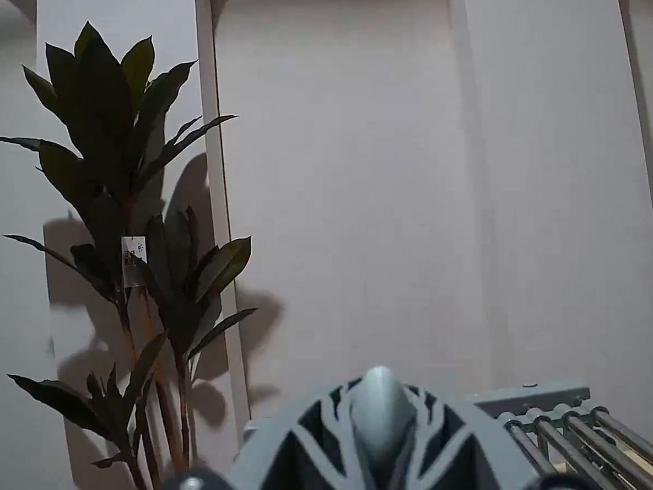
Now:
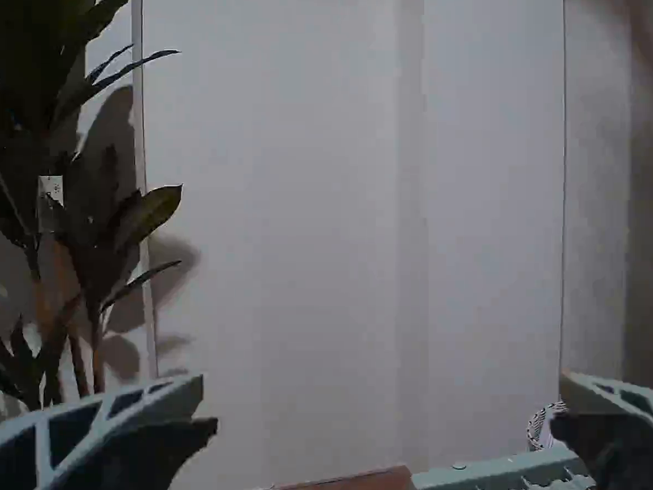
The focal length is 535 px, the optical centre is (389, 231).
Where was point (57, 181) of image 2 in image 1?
[140, 241]
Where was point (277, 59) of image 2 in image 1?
[342, 116]
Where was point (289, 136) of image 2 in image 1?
[359, 186]
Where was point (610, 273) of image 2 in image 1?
out of view
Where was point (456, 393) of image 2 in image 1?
hidden
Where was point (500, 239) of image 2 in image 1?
[585, 266]
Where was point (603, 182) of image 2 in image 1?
out of view
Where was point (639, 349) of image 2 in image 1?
out of view
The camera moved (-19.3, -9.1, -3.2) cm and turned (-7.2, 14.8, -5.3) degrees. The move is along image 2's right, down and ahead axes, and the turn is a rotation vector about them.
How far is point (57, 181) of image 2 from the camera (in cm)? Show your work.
In image 1: (140, 241)
Lens distortion: too large to triangulate
Depth by eye ≈ 114.2 cm
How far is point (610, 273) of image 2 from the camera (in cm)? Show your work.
In image 1: out of view, so can't triangulate
Depth by eye ≈ 208.1 cm
